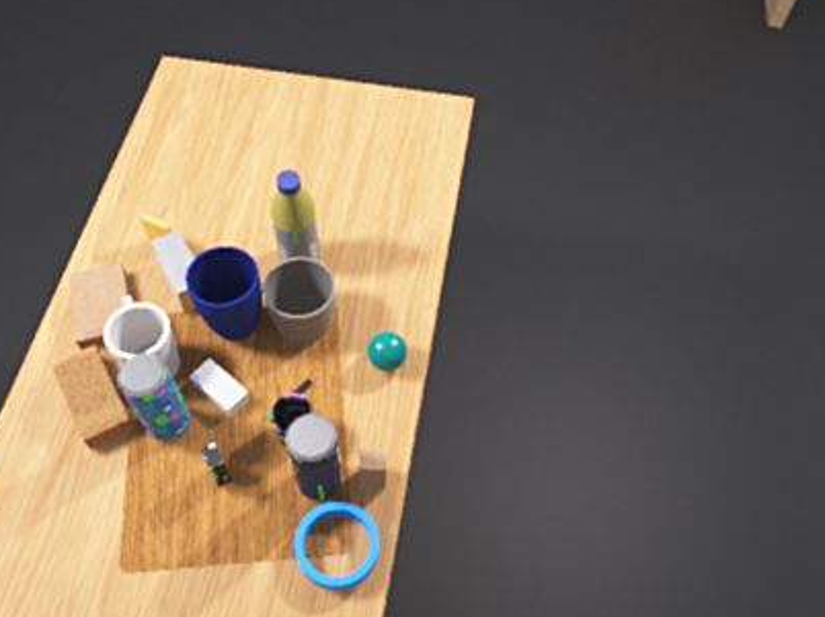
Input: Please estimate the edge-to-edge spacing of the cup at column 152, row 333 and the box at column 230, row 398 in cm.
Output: 2.5
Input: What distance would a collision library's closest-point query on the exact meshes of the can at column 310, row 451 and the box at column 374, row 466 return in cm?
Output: 2.1
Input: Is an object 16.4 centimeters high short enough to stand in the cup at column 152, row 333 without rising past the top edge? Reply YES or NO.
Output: NO
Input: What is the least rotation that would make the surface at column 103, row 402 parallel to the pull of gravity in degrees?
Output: 90
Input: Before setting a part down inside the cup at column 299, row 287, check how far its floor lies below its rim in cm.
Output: 7.2
